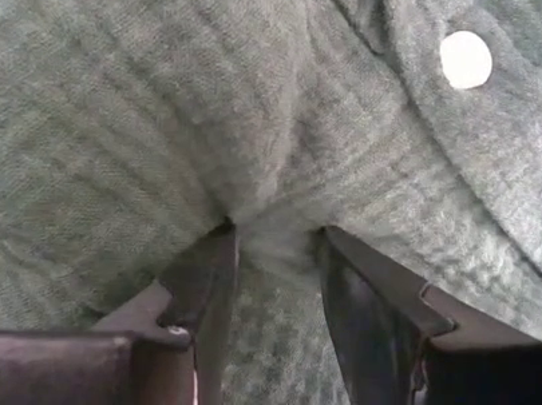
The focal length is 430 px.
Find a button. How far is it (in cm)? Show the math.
Position in the image: (465, 51)
Edge pixels: (466, 31), (466, 88)
Span in the image = 88 − 31 = 57 px
Physical span ≈ 1.4 cm
Distance from the camera = focal length × physical span / span in the image = 430 × 1.4 / 57 = 10.6 cm
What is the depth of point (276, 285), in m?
0.112
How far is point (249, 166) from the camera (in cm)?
9.7
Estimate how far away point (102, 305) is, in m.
0.098
